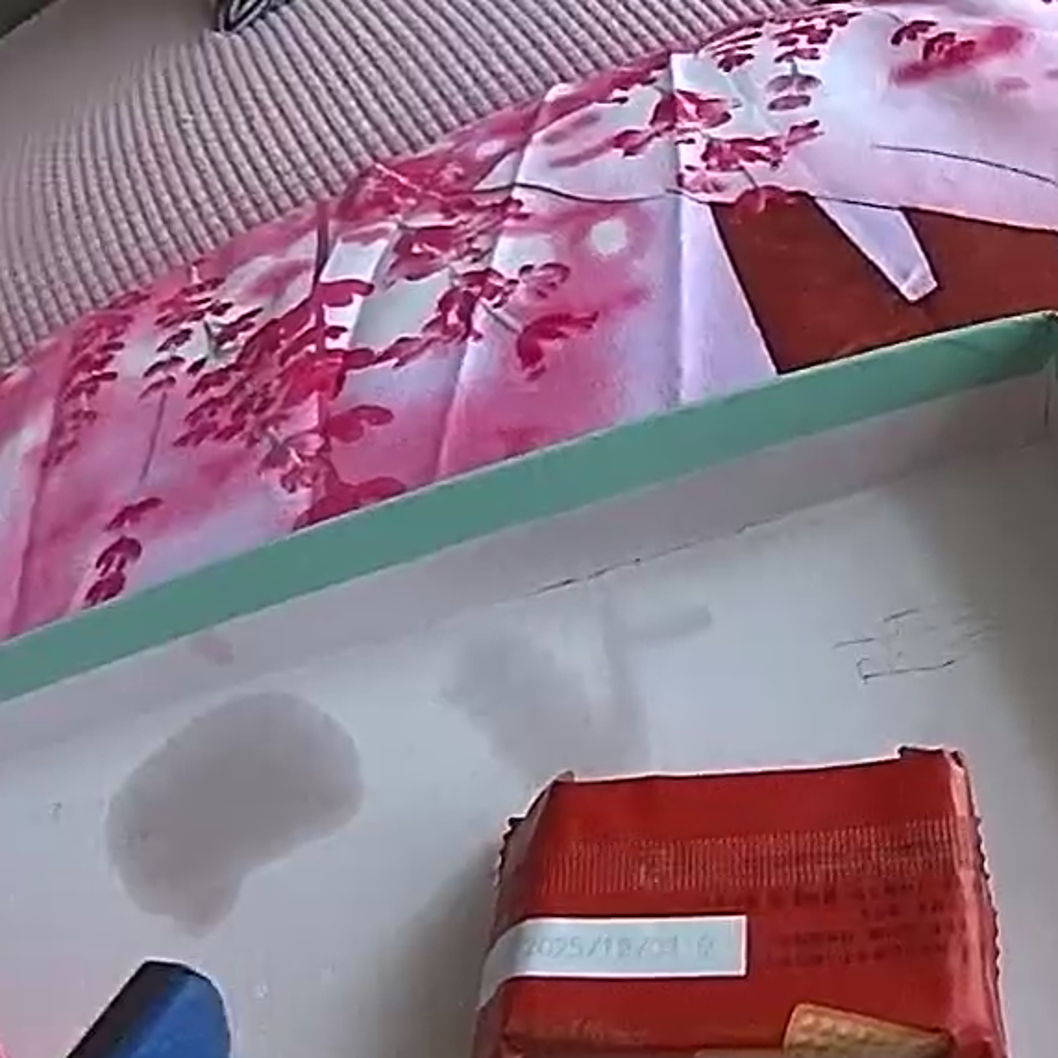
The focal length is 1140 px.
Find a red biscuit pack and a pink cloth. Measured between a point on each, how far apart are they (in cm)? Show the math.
Red biscuit pack: pixel (737, 938), depth ≈ 14.2 cm
Pink cloth: pixel (1042, 152), depth ≈ 27.4 cm
Offset in the image plane ≈ 19.0 cm
Depth offset = 27.4 − 14.2 = 13.2 cm
Total distance = √(offset in the image plane² + depth offset²) = √(19.0² + 13.2²) = 23.1 cm
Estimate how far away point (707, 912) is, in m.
0.144
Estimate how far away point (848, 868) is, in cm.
14.4
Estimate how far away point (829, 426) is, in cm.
20.3
